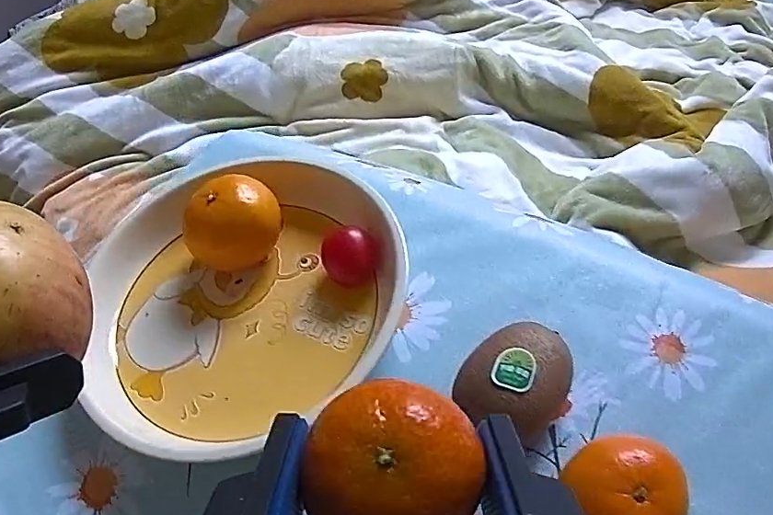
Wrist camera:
Does a 17 mm opening suffice to grasp the small red tomato at [348, 254] across its width? (yes/no)
Answer: no
How far do you reckon the small red tomato at [348, 254] is from the plate at [194, 358], in mm? No need to be exact.
Answer: 104
